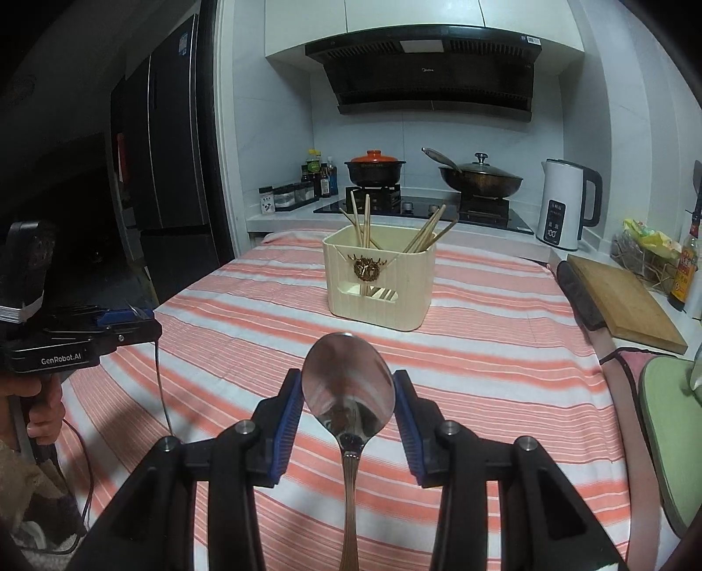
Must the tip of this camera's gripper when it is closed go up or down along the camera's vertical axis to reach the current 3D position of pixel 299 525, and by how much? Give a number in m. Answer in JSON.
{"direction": "down", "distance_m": 0.152}

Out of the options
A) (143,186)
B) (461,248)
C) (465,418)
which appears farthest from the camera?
(143,186)

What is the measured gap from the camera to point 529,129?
0.802m

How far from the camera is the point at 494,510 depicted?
0.520 feet

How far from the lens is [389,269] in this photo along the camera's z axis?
0.361m

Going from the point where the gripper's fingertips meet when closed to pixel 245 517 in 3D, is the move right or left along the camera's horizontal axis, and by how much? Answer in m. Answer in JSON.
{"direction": "left", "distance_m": 0.023}

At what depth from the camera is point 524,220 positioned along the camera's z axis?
817mm

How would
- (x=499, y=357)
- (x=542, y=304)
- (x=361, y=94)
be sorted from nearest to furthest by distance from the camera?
(x=499, y=357)
(x=542, y=304)
(x=361, y=94)

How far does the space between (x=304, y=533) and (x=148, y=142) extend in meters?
1.595

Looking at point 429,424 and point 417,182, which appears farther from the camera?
point 417,182

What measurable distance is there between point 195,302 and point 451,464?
574 millimetres

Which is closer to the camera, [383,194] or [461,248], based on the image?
[461,248]

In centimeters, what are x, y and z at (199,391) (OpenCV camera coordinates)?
(-19.5, 11.7, 30.7)

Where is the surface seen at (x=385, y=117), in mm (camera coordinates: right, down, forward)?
(190, -890, 1054)

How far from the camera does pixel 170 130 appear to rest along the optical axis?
2.673ft

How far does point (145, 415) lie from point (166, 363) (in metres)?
0.110

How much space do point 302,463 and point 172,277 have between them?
145.4 cm

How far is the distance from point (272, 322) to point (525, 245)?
654mm

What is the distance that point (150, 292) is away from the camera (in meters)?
1.666

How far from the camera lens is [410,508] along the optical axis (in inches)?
7.02

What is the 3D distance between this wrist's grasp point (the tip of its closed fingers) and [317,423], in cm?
16.9

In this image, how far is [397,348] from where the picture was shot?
0.367 m

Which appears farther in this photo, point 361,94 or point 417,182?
point 417,182

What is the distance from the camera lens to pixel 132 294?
7.596ft

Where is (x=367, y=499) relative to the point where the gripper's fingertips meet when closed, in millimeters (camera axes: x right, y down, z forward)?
(18, 135, 62)

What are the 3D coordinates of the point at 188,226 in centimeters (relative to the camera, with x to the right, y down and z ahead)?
(-71.0, -34.8, 103.4)

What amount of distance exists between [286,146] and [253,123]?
0.770 ft
